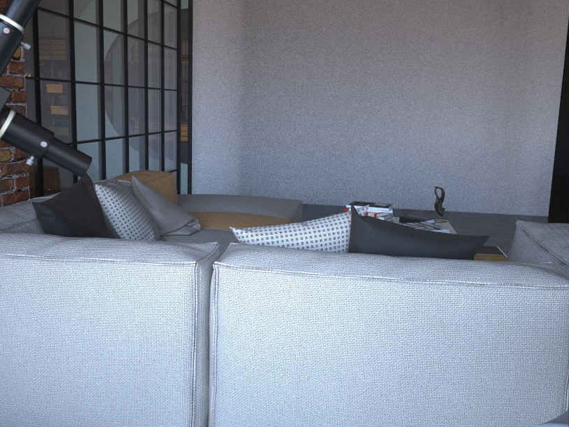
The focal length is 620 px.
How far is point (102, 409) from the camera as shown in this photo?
185 cm

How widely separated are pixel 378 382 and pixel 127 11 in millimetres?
3771

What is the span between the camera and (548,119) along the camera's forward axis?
650 cm

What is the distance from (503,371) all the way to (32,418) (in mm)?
1381

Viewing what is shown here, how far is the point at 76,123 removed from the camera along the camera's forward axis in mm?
3898

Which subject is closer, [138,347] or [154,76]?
[138,347]

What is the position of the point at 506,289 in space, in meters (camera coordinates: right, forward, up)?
(0.61, 1.69, -0.21)

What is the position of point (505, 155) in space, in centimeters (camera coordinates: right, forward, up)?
(237, 662, 62)

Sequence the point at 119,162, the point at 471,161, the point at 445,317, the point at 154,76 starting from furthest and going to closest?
the point at 471,161 > the point at 154,76 > the point at 119,162 > the point at 445,317

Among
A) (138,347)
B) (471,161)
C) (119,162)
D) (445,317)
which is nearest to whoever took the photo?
(445,317)

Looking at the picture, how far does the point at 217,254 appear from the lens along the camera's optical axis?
1973 millimetres

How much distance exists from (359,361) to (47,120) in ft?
8.42

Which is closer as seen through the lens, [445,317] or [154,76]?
[445,317]

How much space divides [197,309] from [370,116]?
5.22 m

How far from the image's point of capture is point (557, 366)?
1.69 meters

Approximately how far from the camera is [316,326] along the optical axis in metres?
1.74

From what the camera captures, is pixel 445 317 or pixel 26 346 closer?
pixel 445 317

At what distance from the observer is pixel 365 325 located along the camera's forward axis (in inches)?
67.8

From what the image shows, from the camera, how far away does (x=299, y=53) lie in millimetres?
6717

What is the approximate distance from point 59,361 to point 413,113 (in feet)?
17.9

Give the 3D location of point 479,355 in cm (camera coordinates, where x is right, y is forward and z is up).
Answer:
(53, 169, -39)

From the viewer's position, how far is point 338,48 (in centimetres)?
665

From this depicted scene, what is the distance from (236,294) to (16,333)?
26.2 inches
